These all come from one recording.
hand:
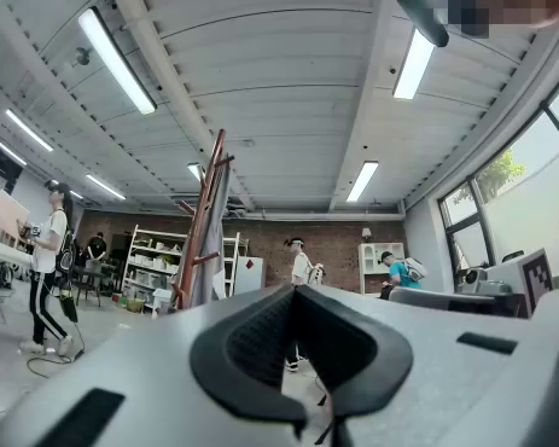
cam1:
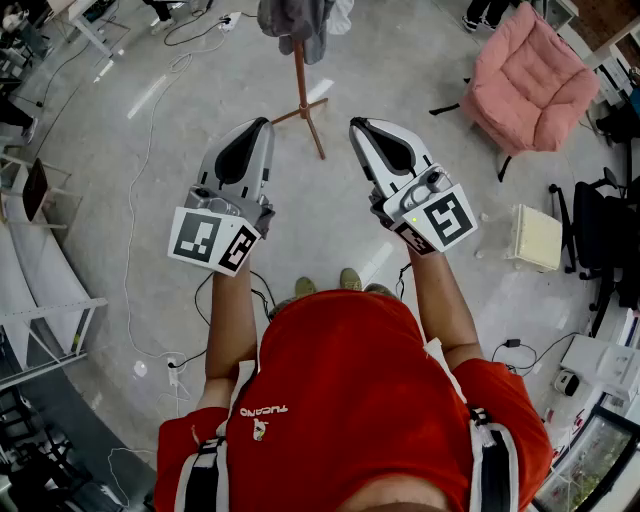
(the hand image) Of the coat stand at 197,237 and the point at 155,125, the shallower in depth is the coat stand at 197,237.
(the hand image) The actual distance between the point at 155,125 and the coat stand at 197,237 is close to 8.0 feet.
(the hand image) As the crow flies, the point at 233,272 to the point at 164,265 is 5.4 feet.
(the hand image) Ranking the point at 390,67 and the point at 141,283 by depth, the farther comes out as the point at 141,283.
